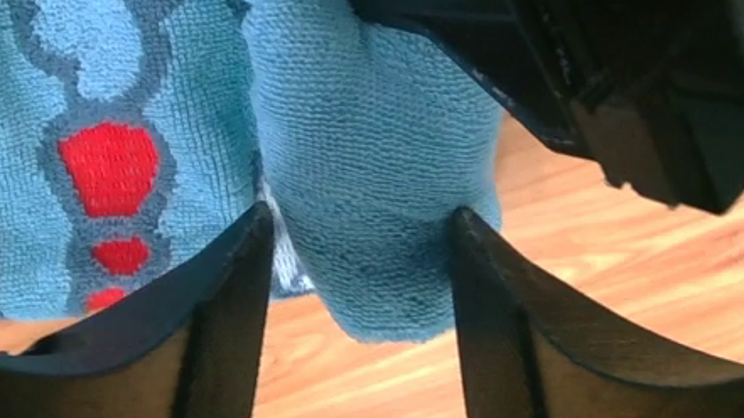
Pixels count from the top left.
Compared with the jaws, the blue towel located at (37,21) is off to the left.
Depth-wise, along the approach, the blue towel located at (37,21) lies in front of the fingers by 0.04 meters.
